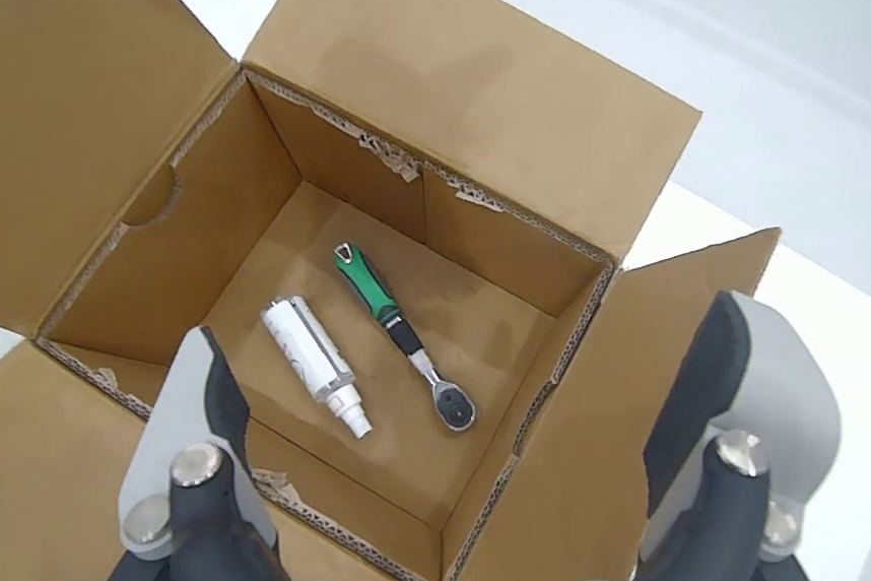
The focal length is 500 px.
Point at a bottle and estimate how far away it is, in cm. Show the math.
Pixel: (312, 361)
Endpoints: (276, 300), (366, 435)
Apparent span = √((366 − 276)² + (435 − 300)²) = 162 px
True span ≈ 13.8 cm
Distance = focal length × true span ÷ apparent span = 500 × 13.8 ÷ 162 = 42.6 cm
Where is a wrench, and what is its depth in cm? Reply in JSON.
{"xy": [400, 332], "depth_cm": 43.7}
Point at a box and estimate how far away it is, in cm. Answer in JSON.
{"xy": [474, 77], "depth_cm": 33.2}
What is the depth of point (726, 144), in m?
1.311
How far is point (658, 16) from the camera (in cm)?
141.0
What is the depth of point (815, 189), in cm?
129.2
